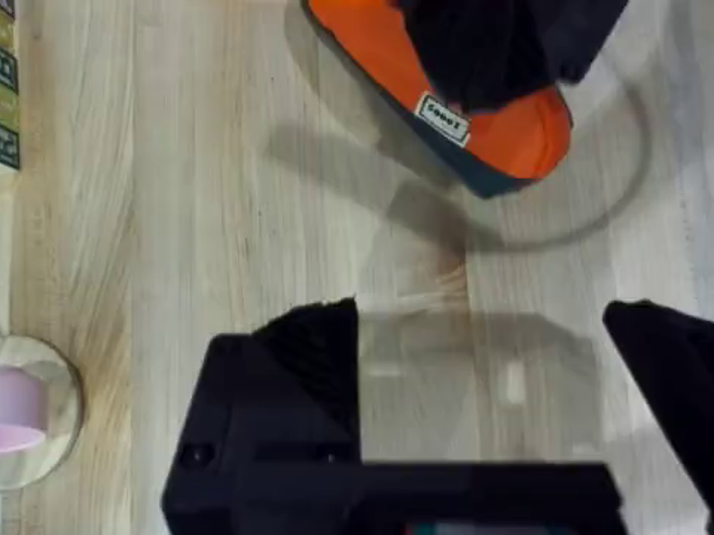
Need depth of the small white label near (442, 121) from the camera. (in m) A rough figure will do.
Roughly 0.32 meters from the viewpoint.

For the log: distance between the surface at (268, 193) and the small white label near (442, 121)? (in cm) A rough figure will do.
I'd say 13 centimeters.

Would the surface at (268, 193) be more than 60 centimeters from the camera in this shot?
No.

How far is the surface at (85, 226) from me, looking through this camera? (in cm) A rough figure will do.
The depth is 39 centimeters.

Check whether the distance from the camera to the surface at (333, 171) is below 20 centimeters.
No.

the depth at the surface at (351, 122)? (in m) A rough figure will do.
Approximately 0.37 meters.

